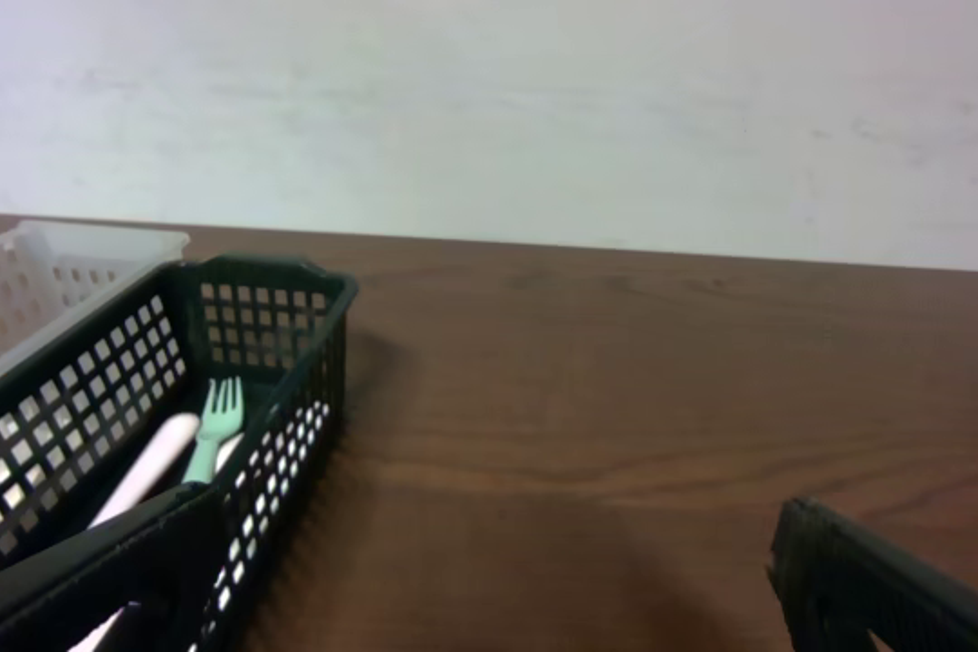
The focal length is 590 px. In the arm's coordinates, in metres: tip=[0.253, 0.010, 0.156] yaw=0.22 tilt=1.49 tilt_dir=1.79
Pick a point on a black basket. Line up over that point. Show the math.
Black basket: at (26, 455)
Going straight down, the gripper lands: below the image
Offset right in the image: about -0.222 m
Offset up in the image: about 0.141 m
Image right, in the arm's axes = (cos(yaw), sin(yaw)) = (cos(0.22), sin(0.22)) = (0.976, 0.218)
Image up, in the arm's axes = (-sin(yaw), cos(yaw)) = (-0.218, 0.976)
Move = offset right * image right + offset up * image up = -0.222 * (0.976, 0.218) + 0.141 * (-0.218, 0.976) = (-0.247, 0.089) m
Goal = tip + move = (0.253, 0.010) + (-0.247, 0.089) = (0.006, 0.099) m
Distance to move = sqrt((-0.247)^2 + 0.089^2) = 0.263 m
Lined up before the move (within 0.02 m)? 0.263 >= 0.02, so no
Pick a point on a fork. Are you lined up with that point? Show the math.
Fork: at (223, 404)
Going straight down, the gripper lands: below the image
Offset right in the image: about -0.172 m
Offset up in the image: about 0.226 m
Image right, in the arm's axes = (cos(yaw), sin(yaw)) = (cos(0.22), sin(0.22)) = (0.976, 0.218)
Image up, in the arm's axes = (-sin(yaw), cos(yaw)) = (-0.218, 0.976)
Move = offset right * image right + offset up * image up = -0.172 * (0.976, 0.218) + 0.226 * (-0.218, 0.976) = (-0.217, 0.183) m
Goal = tip + move = (0.253, 0.010) + (-0.217, 0.183) = (0.036, 0.193) m
Distance to move = sqrt((-0.217)^2 + 0.183^2) = 0.284 m
Lined up (within 0.02 m)? 0.284 >= 0.02, so no
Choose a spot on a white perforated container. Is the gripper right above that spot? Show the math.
White perforated container: at (6, 292)
Going straight down, the gripper lands: below the image
Offset right in the image: about -0.310 m
Offset up in the image: about 0.261 m
Image right, in the arm's axes = (cos(yaw), sin(yaw)) = (cos(0.22), sin(0.22)) = (0.976, 0.218)
Image up, in the arm's axes = (-sin(yaw), cos(yaw)) = (-0.218, 0.976)
Move = offset right * image right + offset up * image up = -0.310 * (0.976, 0.218) + 0.261 * (-0.218, 0.976) = (-0.359, 0.187) m
Goal = tip + move = (0.253, 0.010) + (-0.359, 0.187) = (-0.106, 0.197) m
Distance to move = sqrt((-0.359)^2 + 0.187^2) = 0.405 m
Lined up (within 0.02 m)? 0.405 >= 0.02, so no
